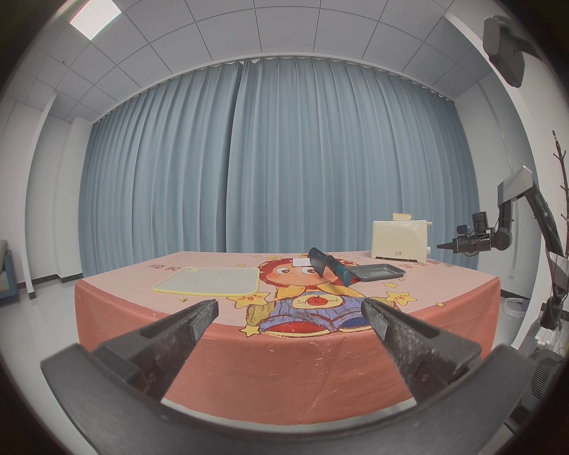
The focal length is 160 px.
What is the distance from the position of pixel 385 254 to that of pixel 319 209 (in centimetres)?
75.4

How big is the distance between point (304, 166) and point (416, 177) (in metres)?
1.159

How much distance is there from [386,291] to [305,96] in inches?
68.11

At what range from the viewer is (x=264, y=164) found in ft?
4.177

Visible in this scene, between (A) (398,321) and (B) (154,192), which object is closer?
(A) (398,321)

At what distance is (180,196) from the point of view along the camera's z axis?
1272 millimetres

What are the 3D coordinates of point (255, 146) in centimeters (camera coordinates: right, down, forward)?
(-24.3, -68.9, 123.1)

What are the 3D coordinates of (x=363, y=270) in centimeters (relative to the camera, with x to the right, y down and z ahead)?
(24.1, 13.2, 42.4)

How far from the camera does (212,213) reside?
1.249 metres

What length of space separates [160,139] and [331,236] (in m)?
2.000

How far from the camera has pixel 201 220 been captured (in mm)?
1259

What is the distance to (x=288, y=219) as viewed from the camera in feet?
4.137

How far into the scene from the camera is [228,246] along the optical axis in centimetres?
122.4

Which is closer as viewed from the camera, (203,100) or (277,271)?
(277,271)

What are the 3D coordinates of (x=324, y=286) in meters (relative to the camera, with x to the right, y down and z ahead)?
(0.096, 0.143, 0.343)

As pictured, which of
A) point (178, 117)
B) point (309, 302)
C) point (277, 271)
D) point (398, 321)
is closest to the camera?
point (398, 321)

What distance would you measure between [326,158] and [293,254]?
94.2cm

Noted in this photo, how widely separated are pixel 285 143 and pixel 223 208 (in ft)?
2.562

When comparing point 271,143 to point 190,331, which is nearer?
point 190,331

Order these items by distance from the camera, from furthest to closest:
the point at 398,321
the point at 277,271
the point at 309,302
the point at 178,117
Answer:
1. the point at 178,117
2. the point at 277,271
3. the point at 309,302
4. the point at 398,321

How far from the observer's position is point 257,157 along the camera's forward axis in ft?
4.098

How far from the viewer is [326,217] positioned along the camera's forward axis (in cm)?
125.3

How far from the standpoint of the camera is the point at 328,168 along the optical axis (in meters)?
1.249
